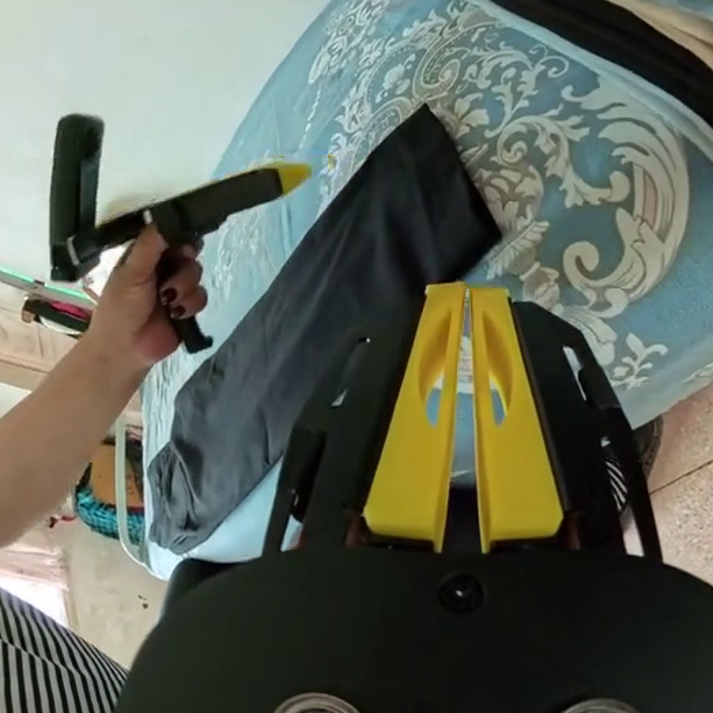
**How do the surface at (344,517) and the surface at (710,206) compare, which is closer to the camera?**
surface at (344,517)

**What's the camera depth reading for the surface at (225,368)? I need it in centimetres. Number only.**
55.4

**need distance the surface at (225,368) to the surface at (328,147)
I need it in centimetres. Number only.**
33.1

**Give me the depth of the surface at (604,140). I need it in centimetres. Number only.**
15.2

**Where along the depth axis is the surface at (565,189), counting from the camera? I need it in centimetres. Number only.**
17.1

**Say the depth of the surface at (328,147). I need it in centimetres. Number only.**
44.2

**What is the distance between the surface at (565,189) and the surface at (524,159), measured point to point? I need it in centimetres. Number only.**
4.2

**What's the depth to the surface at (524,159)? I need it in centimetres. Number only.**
19.7

